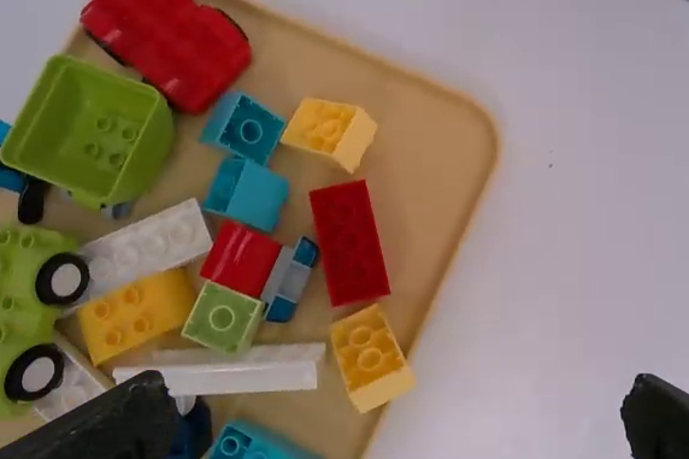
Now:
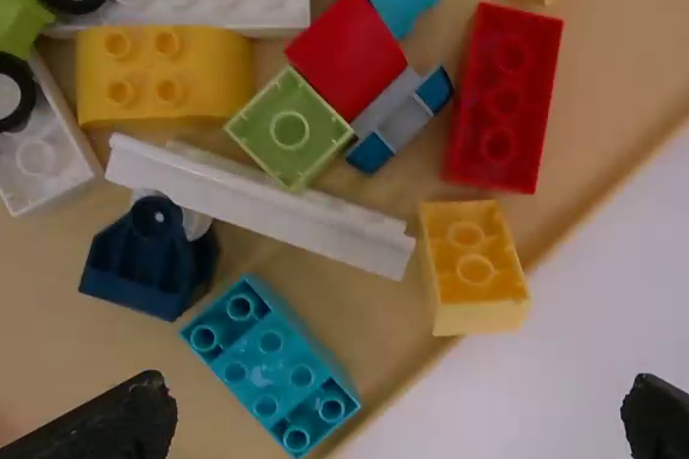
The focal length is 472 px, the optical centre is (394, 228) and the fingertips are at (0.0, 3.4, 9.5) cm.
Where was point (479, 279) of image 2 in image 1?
[373, 364]
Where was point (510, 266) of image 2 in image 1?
[392, 347]
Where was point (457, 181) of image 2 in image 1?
[341, 304]
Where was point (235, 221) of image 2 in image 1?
[204, 393]
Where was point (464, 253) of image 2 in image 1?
[361, 350]
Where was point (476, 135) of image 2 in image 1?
[341, 270]
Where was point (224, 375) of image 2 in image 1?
out of view
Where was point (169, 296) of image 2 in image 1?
[180, 456]
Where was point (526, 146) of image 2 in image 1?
[374, 263]
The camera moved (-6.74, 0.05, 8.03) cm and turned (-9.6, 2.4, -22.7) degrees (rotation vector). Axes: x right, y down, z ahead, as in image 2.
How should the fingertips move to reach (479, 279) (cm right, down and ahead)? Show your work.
Match in image 1: (373, 364)
Lens distortion: small
Corrected for the turn = (373, 364) rotated by (9.6, -2.4, 22.7) degrees = (320, 262)
Disparity in x = 320 − 479 = -159 px
Pixels from centre = 320 − 394 = -74 px
Depth = (focal length × move right − pixels from centre × move ahead) / disparity = (472 × (-6.74) − (-74) × 8.03) / (-159) = (-3181.28 − (-594.22)) / (-159) = -2587.06 / (-159) = 16.3 cm
Right of the camera = (x − centre x) × depth / focal length = (479 − 394) × 16.3 / 472 = 2.9 cm
Down from the camera = (y − centre y) × depth / focal length = (279 − 228) × 16.3 / 472 = 1.8 cm
From the fingertips = (right, down, depth) − fingertips = (2.9, 1.8, 16.3) − (0.0, 3.4, 9.5) = (2.9, -1.6, 6.8) cm
Is that point where the fingertips would close? no
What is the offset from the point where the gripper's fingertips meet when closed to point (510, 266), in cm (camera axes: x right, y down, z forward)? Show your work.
Match in image 1: (392, 347)
Lens distortion: small
Corrected for the turn = (392, 347) rotated by (9.6, -2.4, 22.7) degrees = (344, 254)
Disparity in x = 344 − 510 = -166 px
Pixels from centre = 344 − 394 = -50 px
Depth = (focal length × move right − pixels from centre × move ahead) / disparity = (472 × (-6.74) − (-50) × 8.03) / (-166) = (-3181.28 − (-401.5)) / (-166) = -2779.78 / (-166) = 16.7 cm
Right of the camera = (x − centre x) × depth / focal length = (510 − 394) × 16.7 / 472 = 4.1 cm
Down from the camera = (y − centre y) × depth / focal length = (266 − 228) × 16.7 / 472 = 1.3 cm
From the fingertips = (right, down, depth) − fingertips = (4.1, 1.3, 16.7) − (0.0, 3.4, 9.5) = (4.1, -2.1, 7.2) cm
Is that point where the fingertips would close? no
